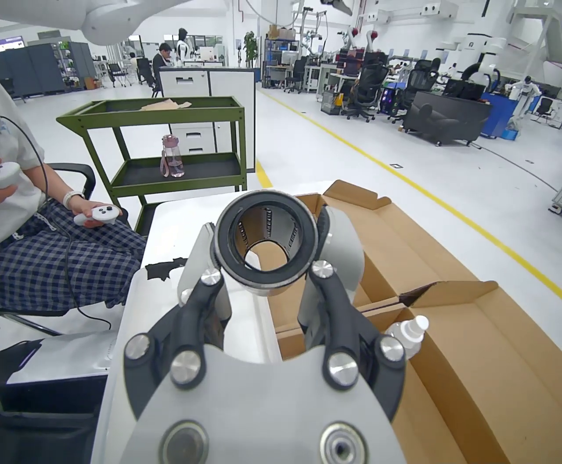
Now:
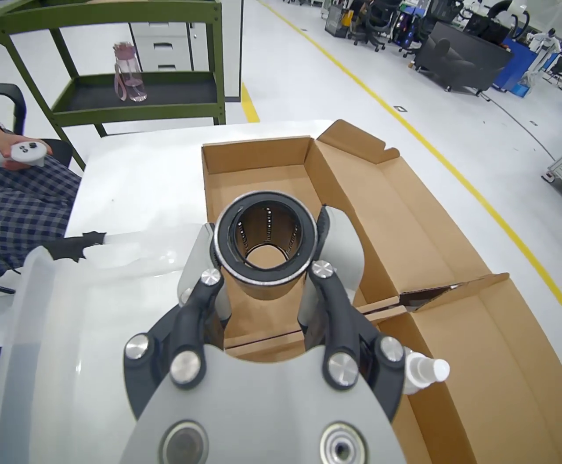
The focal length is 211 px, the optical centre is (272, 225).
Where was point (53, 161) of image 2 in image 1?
[119, 221]
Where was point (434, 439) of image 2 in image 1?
[451, 418]
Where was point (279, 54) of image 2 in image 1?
[285, 133]
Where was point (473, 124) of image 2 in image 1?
[468, 170]
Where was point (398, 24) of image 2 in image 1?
[383, 98]
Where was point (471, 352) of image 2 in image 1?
[469, 342]
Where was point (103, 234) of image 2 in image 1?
[184, 260]
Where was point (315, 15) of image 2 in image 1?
[311, 99]
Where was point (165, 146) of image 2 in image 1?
[208, 207]
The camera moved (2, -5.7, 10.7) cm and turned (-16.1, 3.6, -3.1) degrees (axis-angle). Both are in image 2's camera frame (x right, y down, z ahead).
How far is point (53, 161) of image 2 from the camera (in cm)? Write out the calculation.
Same point in image 1: (119, 221)
Lens distortion: too large to triangulate
Estimated depth ≈ 51.1 cm
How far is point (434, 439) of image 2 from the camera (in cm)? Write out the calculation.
Same point in image 1: (451, 418)
Lens distortion: too large to triangulate
Estimated depth ≈ 20.7 cm
